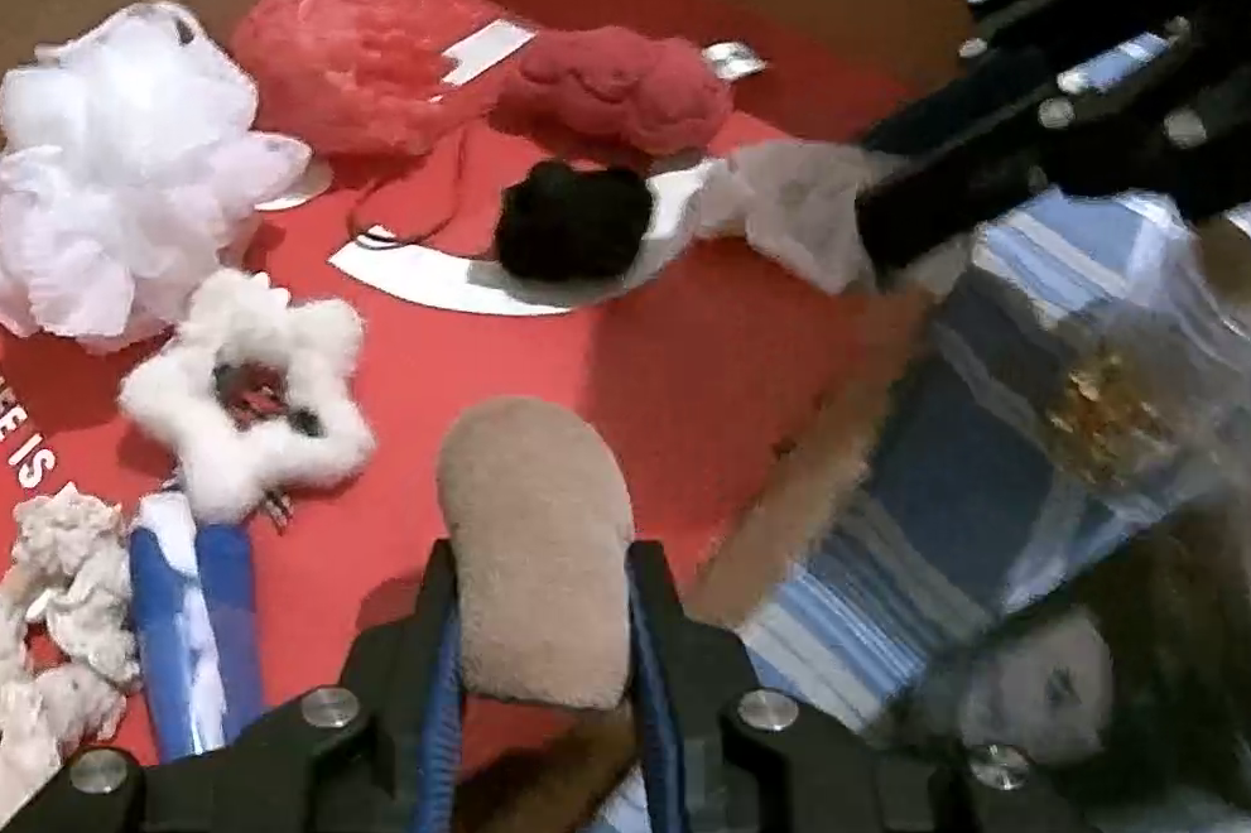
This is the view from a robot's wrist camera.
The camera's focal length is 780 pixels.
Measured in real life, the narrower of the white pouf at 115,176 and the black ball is the black ball.
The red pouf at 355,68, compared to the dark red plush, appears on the left side in the image.
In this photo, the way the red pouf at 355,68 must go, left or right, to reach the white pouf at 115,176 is left.
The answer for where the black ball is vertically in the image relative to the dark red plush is down.
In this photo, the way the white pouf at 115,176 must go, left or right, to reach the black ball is right.
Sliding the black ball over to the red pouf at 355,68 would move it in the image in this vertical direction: up.
